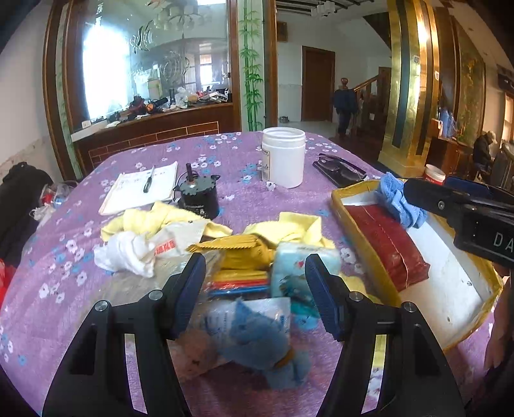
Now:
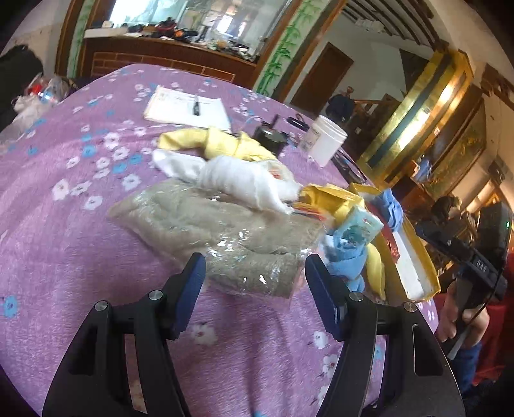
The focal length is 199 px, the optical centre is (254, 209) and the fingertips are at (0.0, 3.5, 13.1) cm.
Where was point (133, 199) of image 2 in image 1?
[82, 291]
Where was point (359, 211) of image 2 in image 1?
[282, 255]
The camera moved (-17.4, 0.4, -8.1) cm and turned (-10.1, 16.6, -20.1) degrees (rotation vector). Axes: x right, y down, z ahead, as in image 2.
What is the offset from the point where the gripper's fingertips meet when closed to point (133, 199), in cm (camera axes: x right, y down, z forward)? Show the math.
Match in image 1: (82, 291)
Lens distortion: too large to triangulate
Depth ≈ 16.8 cm
Right of the camera ≈ -11.8 cm
Down from the camera ≈ -1.0 cm
Offset = (right, down, depth) − fingertips = (-11.8, -1.0, 16.8) − (0.0, 3.5, 13.1) = (-11.8, -4.5, 3.7) cm
If I closed now, would that point be between the fingertips? no
